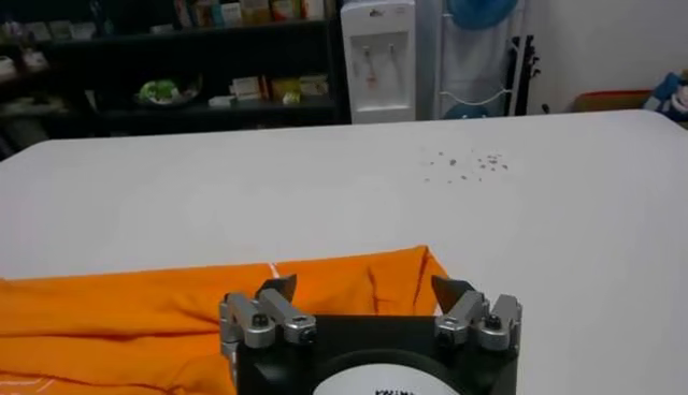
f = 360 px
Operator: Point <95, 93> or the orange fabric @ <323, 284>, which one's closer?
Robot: The orange fabric @ <323, 284>.
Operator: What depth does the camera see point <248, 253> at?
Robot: Approximately 40.3cm.
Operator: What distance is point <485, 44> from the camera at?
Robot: Approximately 172.6cm.
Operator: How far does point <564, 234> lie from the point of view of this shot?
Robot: Approximately 37.3cm.
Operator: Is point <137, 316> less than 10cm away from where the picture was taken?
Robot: No.
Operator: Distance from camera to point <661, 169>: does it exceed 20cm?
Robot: Yes.
